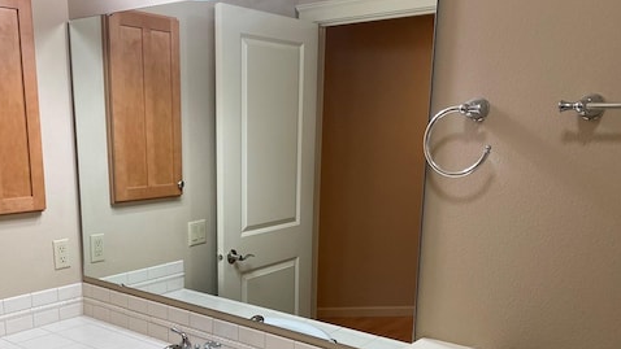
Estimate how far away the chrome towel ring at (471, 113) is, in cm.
131.7
